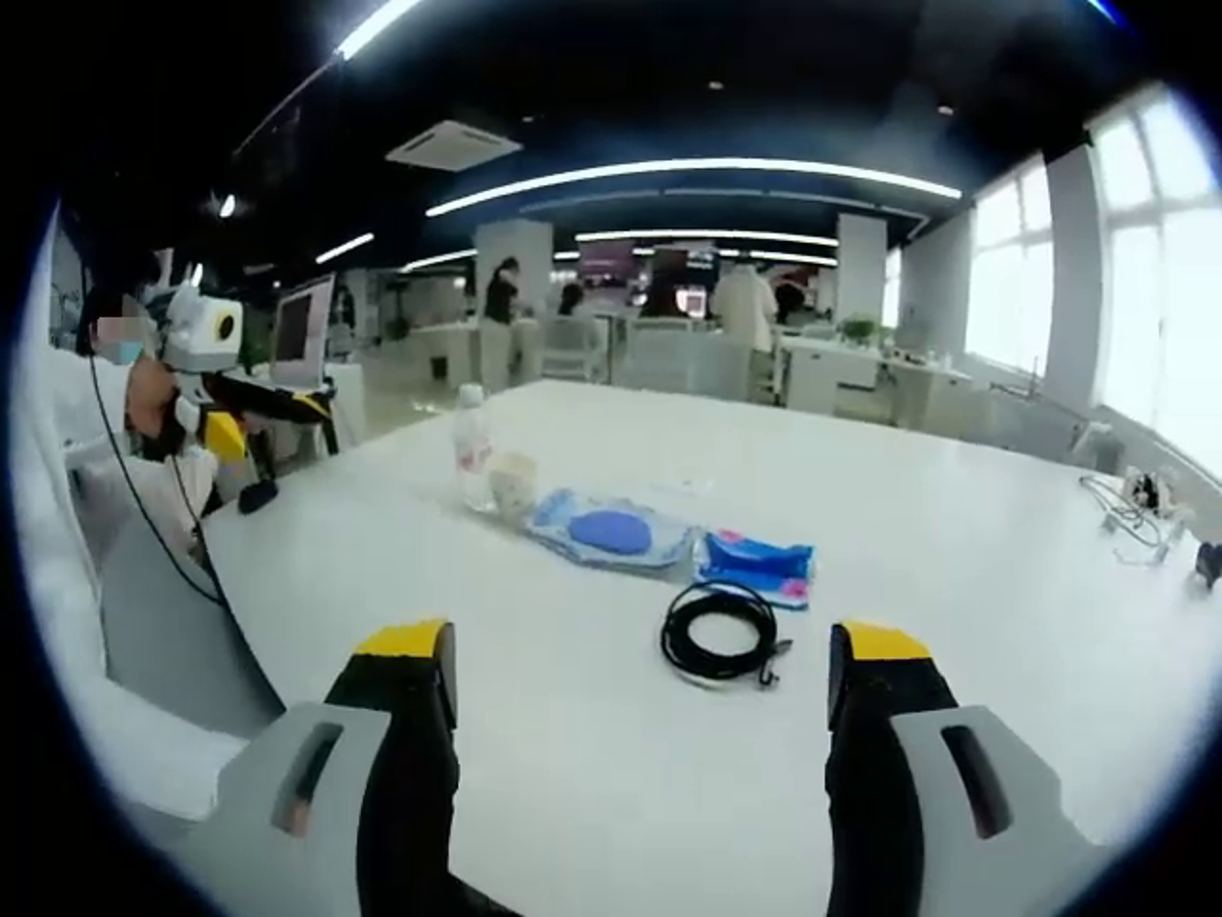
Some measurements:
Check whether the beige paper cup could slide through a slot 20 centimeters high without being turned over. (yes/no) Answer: Yes
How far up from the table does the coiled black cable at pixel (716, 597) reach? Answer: 1.7 centimeters
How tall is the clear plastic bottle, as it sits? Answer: 17.4 centimeters
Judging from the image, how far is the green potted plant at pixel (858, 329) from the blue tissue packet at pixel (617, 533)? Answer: 353.9 centimeters
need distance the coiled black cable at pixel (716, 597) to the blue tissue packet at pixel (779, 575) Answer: 8.5 centimeters
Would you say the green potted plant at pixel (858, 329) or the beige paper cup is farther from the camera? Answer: The green potted plant
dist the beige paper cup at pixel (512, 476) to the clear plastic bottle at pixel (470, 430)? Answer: 8.9 centimeters
